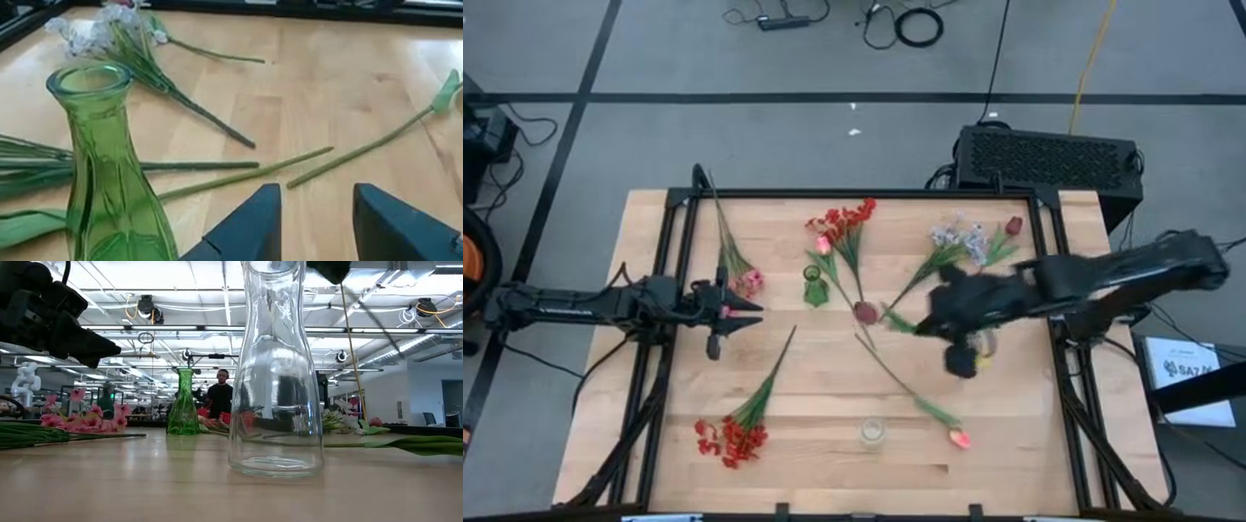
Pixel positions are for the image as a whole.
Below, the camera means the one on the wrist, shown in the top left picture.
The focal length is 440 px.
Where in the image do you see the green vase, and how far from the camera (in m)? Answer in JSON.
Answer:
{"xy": [107, 185], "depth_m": 0.217}

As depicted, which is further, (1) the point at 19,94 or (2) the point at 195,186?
(1) the point at 19,94

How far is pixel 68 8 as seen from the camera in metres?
0.722

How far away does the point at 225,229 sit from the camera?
0.080 m

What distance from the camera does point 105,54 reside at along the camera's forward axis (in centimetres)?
52.3

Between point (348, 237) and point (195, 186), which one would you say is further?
point (195, 186)

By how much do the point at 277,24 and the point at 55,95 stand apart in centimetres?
53.0

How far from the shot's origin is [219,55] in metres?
0.560

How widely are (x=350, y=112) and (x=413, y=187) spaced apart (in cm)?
12.6

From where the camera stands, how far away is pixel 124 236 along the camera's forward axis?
0.773 ft

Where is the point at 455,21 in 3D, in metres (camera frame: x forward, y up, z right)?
(0.683, 0.181, 0.369)

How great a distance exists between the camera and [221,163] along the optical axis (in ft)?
1.168

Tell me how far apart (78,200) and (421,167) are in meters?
0.269

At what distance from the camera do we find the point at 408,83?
496 millimetres

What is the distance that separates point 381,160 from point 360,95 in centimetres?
12.7

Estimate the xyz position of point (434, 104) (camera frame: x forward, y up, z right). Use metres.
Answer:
(0.441, 0.028, 0.215)

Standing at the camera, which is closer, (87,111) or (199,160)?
(87,111)

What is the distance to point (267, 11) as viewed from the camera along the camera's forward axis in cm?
70.9
